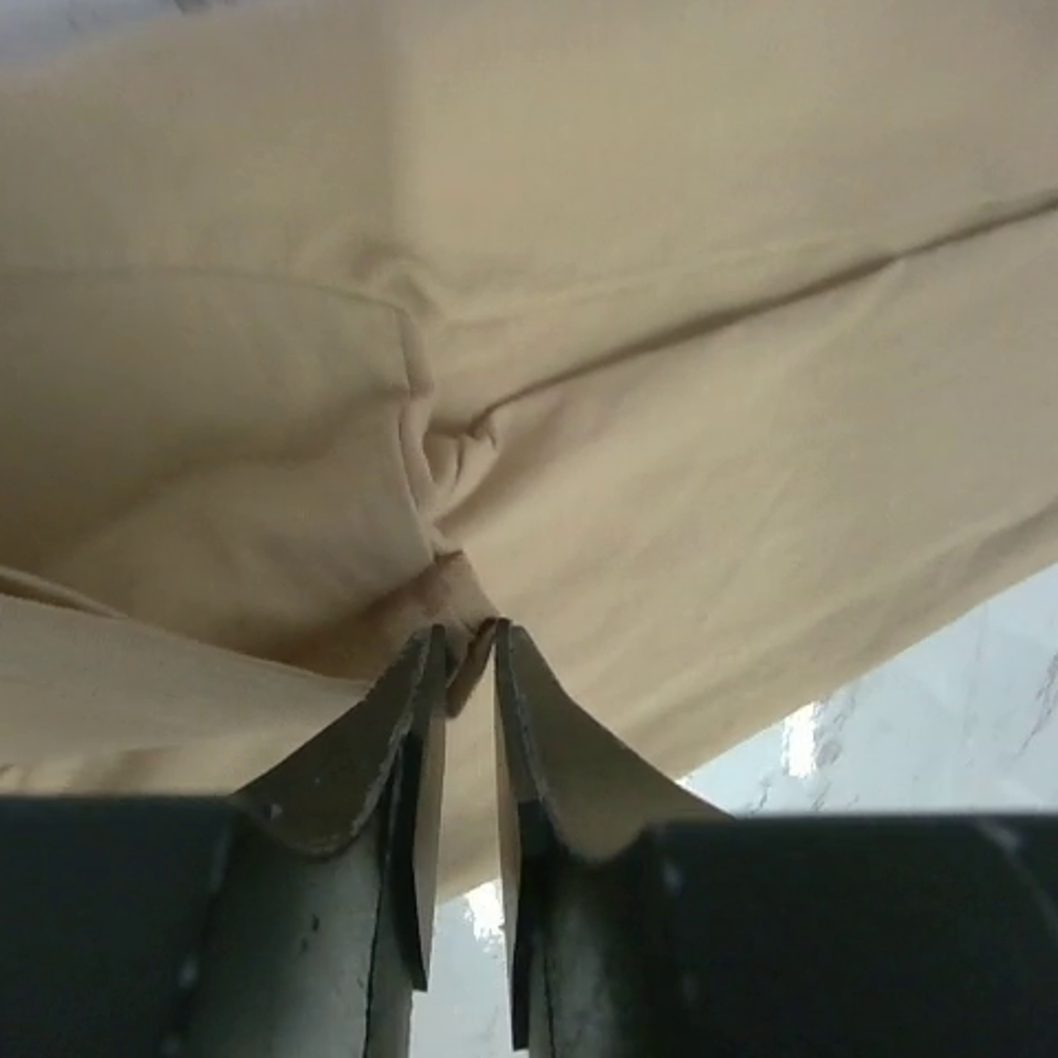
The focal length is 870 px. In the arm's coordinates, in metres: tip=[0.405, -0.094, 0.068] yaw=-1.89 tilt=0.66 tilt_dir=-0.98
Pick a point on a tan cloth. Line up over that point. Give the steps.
Tan cloth: at (206, 353)
Going straight down, the gripper lands at: (382, 554)
Gap right in the image ~ -0.030 m
Gap up in the image ~ 0.044 m
Image right, in the arm's axes = (cos(yaw), sin(yaw)) = (cos(-1.89), sin(-1.89)) = (-0.314, -0.949)
Image up, in the arm's axes = (-sin(yaw), cos(yaw)) = (0.949, -0.314)
Move = gap right * image right + gap up * image up = -0.030 * (-0.314, -0.949) + 0.044 * (0.949, -0.314) = (0.051, 0.015) m
Goal = tip + move = (0.405, -0.094) + (0.051, 0.015) = (0.456, -0.079) m
Length of the move = sqrt(0.051**2 + 0.015**2) = 0.053 m
Lined up already (within 0.02 m)? 0.053 >= 0.02, so no
